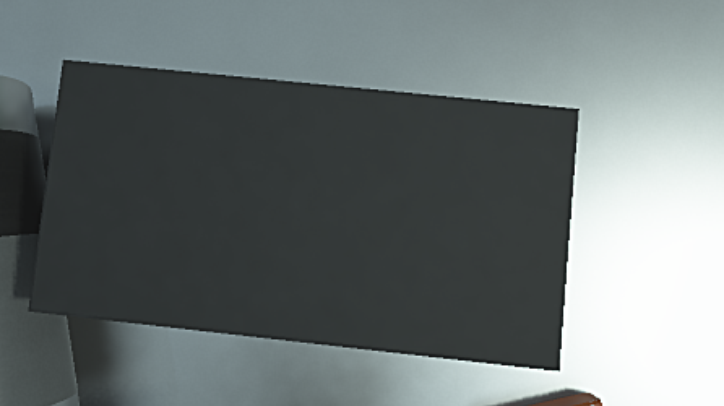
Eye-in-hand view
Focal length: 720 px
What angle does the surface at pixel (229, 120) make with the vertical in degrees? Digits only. 90
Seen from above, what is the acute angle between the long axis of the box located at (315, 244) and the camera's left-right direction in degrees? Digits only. 6
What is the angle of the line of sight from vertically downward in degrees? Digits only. 4
